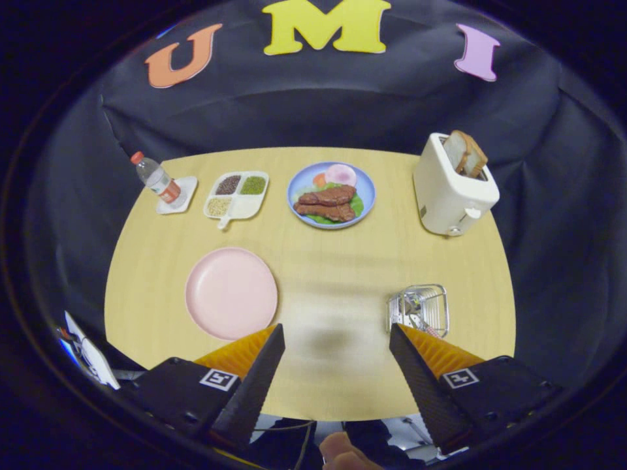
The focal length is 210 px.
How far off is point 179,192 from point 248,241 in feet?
0.94

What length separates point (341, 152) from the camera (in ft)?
1.95

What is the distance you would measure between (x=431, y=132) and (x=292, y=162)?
51.2 cm

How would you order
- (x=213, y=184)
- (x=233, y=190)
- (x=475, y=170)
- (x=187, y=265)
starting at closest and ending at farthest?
1. (x=475, y=170)
2. (x=187, y=265)
3. (x=233, y=190)
4. (x=213, y=184)

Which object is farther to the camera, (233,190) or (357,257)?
(233,190)

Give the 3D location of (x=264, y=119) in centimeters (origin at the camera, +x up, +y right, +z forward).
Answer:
(45.5, -18.4, 61.0)

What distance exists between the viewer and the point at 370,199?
472mm

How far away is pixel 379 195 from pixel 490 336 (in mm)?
491

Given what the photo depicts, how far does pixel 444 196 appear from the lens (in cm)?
33.3

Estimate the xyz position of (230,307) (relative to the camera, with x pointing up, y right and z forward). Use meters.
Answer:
(-0.165, -0.174, 0.382)

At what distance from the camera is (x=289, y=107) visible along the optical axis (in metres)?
0.56

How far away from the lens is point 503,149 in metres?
0.53

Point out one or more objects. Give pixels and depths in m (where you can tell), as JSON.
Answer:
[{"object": "round pale pink plate", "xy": [231, 293], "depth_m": 0.396}, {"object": "small silver wire cutlery holder", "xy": [418, 309]}]

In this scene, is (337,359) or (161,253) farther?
(161,253)

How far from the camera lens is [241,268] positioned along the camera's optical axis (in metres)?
0.42

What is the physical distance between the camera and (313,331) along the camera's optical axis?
0.35 metres

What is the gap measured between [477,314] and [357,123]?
732 mm

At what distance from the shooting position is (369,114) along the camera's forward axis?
1.857 feet
